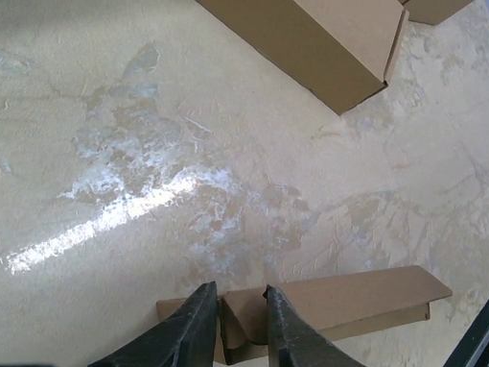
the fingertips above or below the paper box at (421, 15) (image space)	below
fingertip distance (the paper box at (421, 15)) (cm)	41.6
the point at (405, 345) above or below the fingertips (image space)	below
